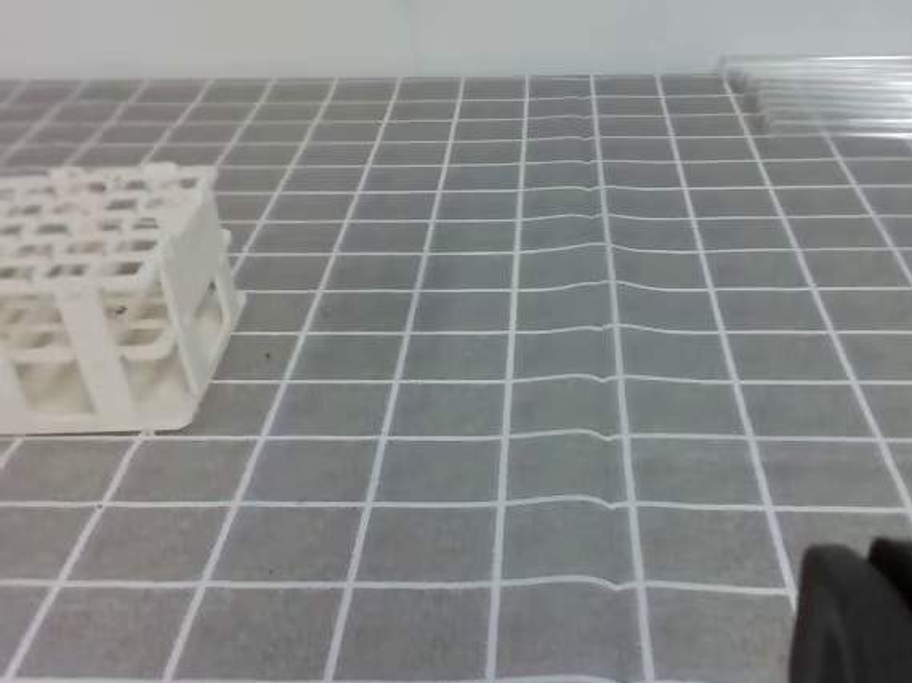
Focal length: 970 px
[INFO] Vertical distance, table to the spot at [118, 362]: 0.033 metres
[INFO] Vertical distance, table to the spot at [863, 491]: 0.000 metres
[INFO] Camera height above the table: 0.232 metres
